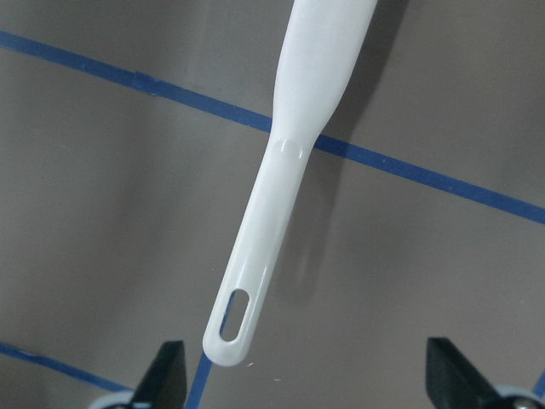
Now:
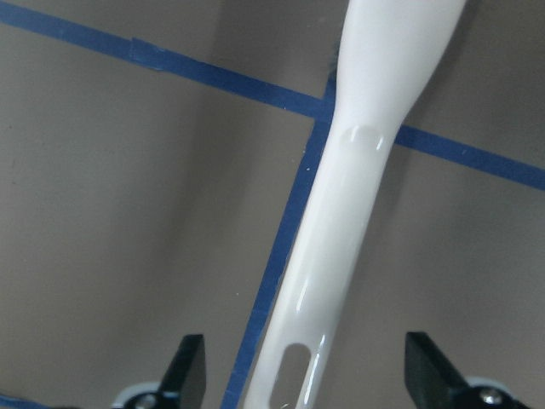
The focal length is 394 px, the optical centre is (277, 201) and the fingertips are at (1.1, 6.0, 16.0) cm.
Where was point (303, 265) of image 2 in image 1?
[244, 239]
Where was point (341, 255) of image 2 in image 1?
[272, 234]
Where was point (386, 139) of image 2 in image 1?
[305, 149]
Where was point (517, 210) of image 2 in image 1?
[425, 207]
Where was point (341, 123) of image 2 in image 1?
[274, 136]
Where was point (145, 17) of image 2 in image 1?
[145, 56]
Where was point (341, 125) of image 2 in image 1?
[274, 138]
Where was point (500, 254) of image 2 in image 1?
[411, 243]
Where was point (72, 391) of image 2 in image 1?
[80, 350]
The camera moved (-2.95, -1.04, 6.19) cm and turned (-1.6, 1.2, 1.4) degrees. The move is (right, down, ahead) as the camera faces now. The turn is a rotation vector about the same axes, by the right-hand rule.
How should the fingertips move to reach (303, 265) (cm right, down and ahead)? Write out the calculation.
Match in image 1: (244, 239)
Lens distortion: small
Corrected for the turn = (244, 239) rotated by (1.6, -1.2, -1.4) degrees = (237, 229)
Shift in x = 237 − 303 = -66 px
Pixels from centre = 237 − 277 = -40 px
Depth = (focal length × move right − pixels from centre × move ahead) ÷ shift = (394 × (-2.95) − (-40) × 6.19) ÷ (-66) = (-1162.3 − (-247.6)) ÷ (-66) = -914.7 ÷ (-66) = 13.9 cm
Right of the camera = (x − centre x) × depth ÷ focal length = (303 − 277) × 13.9 ÷ 394 = 0.9 cm
Down from the camera = (y − centre y) × depth ÷ focal length = (265 − 201) × 13.9 ÷ 394 = 2.3 cm
From the fingertips = (right, down, depth) − fingertips = (0.9, 2.3, 13.9) − (1.1, 6.0, 16.0) = (-0.2, -3.7, -2.1) cm
Between the fingers? no
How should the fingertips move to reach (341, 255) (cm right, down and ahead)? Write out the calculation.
Match in image 1: (272, 234)
Lens distortion: small
Corrected for the turn = (272, 234) rotated by (1.6, -1.2, -1.4) degrees = (264, 223)
Shift in x = 264 − 341 = -77 px
Pixels from centre = 264 − 277 = -13 px
Depth = (focal length × move right − pixels from centre × move ahead) ÷ shift = (394 × (-2.95) − (-13) × 6.19) ÷ (-77) = (-1162.3 − (-80.47)) ÷ (-77) = -1081.83 ÷ (-77) = 14.0 cm
Right of the camera = (x − centre x) × depth ÷ focal length = (341 − 277) × 14.0 ÷ 394 = 2.3 cm
Down from the camera = (y − centre y) × depth ÷ focal length = (255 − 201) × 14.0 ÷ 394 = 1.9 cm
From the fingertips = (right, down, depth) − fingertips = (2.3, 1.9, 14.0) − (1.1, 6.0, 16.0) = (1.2, -4.1, -2.0) cm
Between the fingers? no
